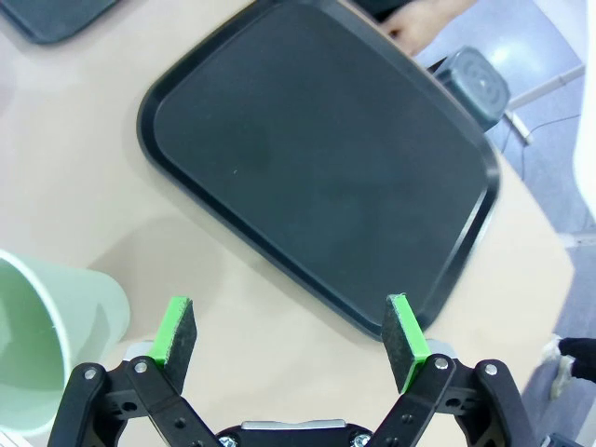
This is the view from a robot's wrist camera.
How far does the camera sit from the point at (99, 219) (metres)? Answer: 0.255 metres
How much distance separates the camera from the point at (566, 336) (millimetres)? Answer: 1503 millimetres
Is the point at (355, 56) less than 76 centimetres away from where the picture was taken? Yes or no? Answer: yes
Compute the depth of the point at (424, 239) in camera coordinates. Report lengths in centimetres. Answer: 32.4 centimetres
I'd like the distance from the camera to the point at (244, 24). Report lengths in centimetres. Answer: 29.4 centimetres
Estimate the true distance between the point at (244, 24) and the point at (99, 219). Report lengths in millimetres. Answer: 235 millimetres
